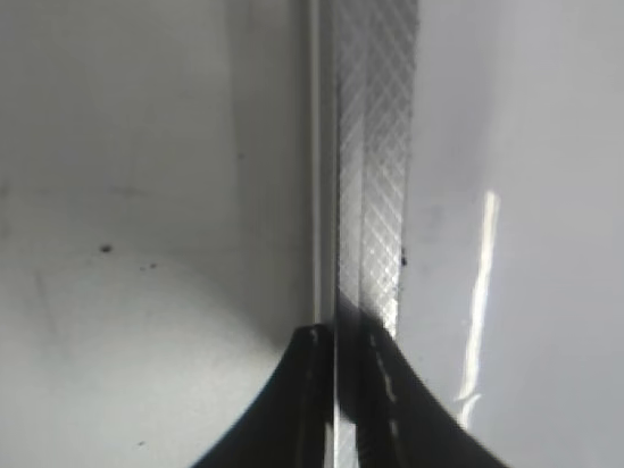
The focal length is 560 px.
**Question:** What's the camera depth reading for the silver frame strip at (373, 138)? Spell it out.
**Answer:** Four inches

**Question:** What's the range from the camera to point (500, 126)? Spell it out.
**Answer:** Four inches

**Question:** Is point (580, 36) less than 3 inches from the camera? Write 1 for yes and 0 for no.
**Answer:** 0

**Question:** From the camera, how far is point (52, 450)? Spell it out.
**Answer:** Five inches

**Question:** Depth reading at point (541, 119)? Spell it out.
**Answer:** Four inches

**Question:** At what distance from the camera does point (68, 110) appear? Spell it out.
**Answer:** Four inches

